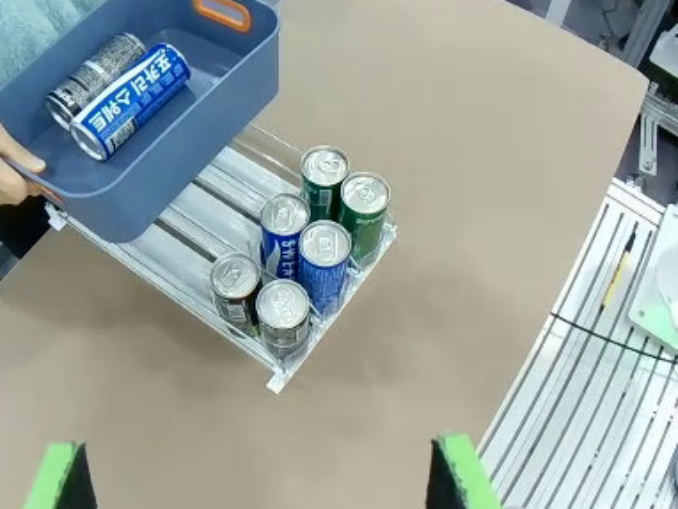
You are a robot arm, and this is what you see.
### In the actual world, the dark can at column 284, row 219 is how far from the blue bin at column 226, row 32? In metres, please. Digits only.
0.222

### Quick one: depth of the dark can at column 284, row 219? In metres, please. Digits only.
0.642

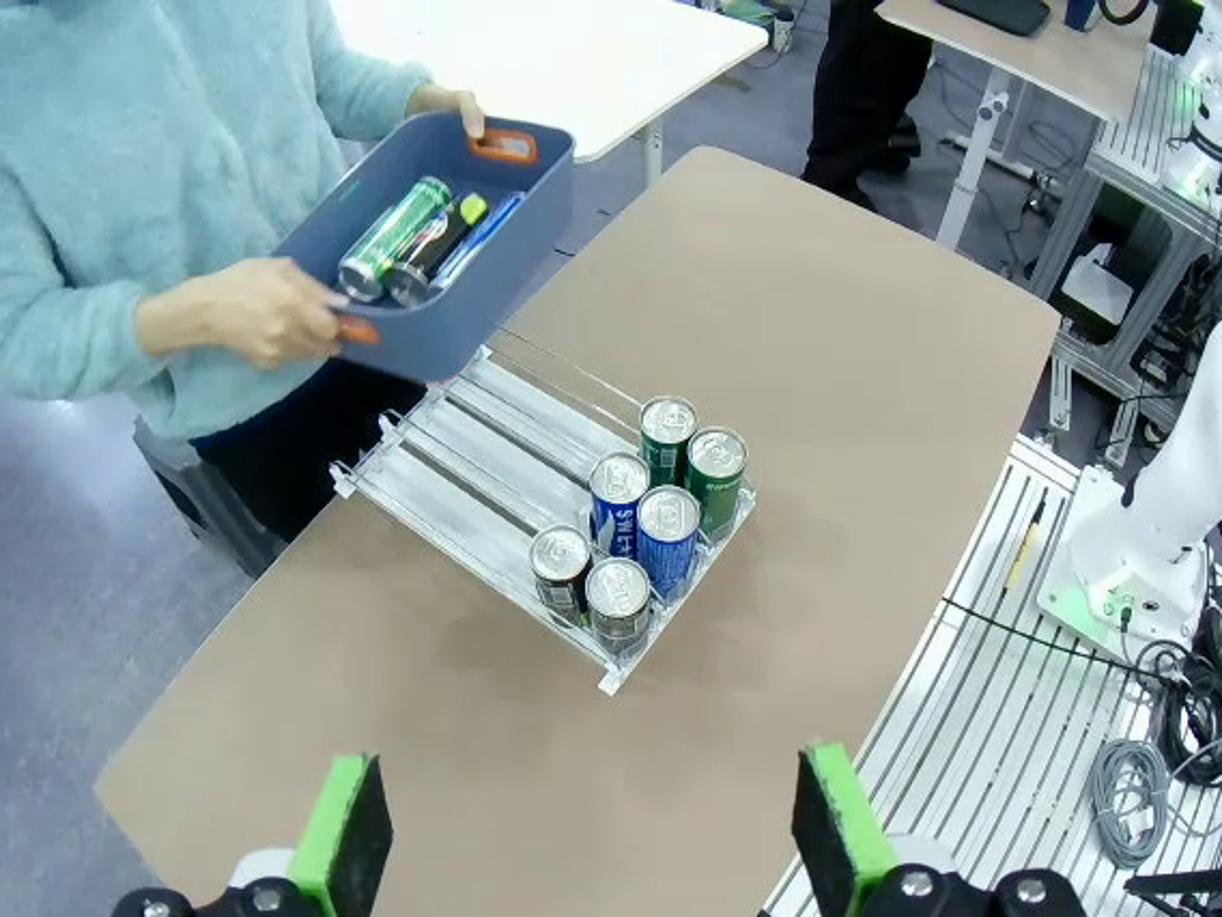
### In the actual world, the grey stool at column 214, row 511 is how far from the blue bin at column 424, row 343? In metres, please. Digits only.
1.146

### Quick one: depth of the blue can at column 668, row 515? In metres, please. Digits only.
0.628

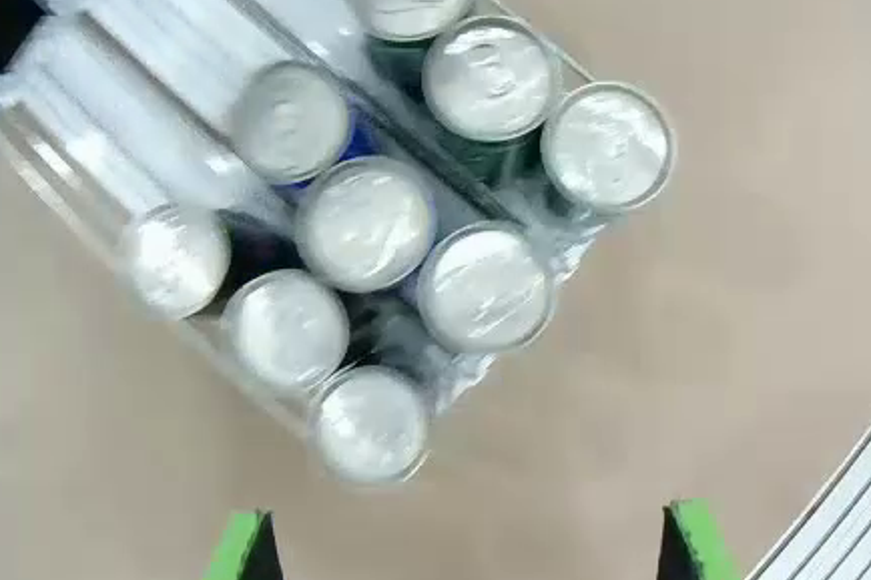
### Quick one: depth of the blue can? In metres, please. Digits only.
0.276

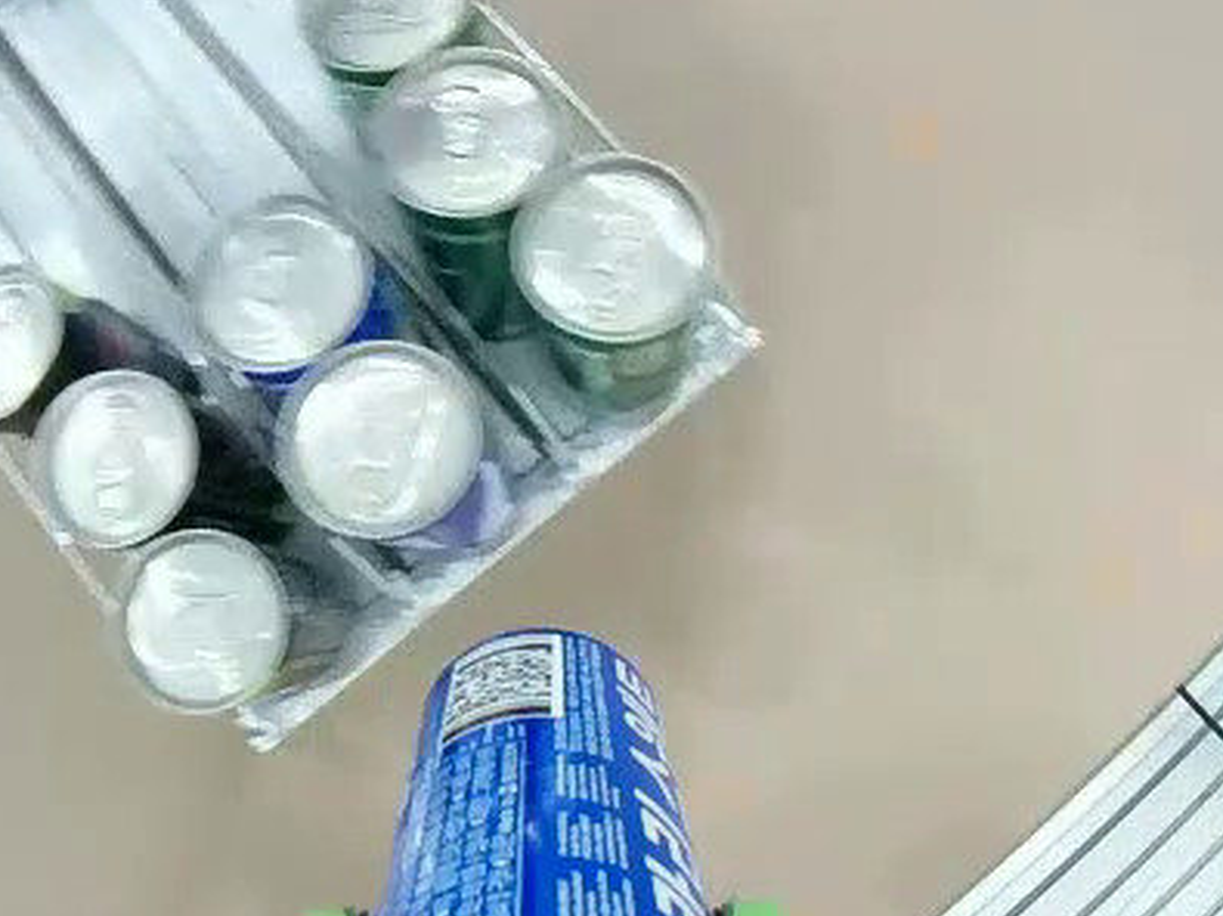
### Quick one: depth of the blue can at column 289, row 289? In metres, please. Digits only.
0.284

